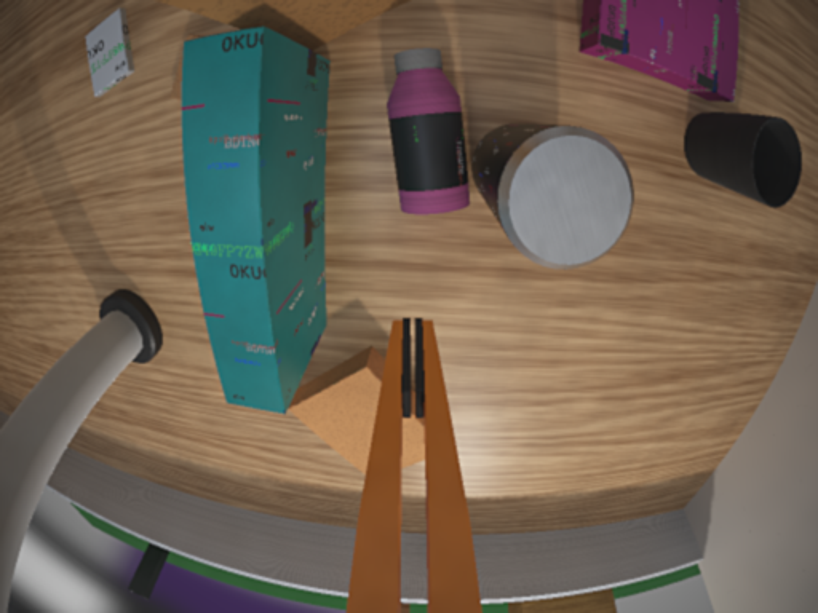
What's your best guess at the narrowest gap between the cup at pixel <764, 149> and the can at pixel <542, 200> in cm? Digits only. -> 12
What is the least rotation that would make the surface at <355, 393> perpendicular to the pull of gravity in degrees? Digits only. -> 0
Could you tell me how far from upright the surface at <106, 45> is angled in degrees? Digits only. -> 90
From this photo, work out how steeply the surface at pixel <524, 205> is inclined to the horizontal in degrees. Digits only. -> 0
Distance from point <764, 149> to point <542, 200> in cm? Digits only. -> 24
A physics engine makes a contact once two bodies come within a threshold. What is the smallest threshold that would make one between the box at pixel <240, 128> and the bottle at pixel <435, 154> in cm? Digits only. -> 5
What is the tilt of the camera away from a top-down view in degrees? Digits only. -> 28
